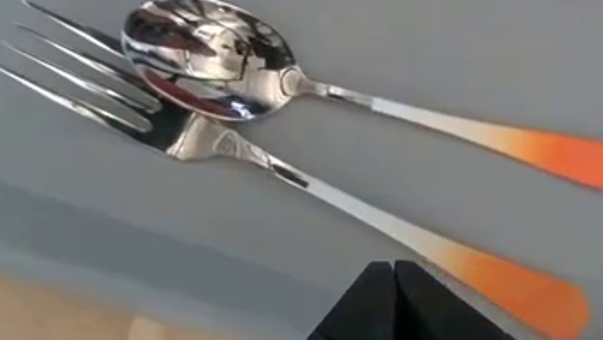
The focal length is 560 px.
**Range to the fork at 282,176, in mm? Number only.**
184

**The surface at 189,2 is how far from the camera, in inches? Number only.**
7.1

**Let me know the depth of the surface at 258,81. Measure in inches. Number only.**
7.2

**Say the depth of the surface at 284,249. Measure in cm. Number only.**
18.3

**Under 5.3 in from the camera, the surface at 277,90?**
no

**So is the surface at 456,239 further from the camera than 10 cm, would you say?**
yes

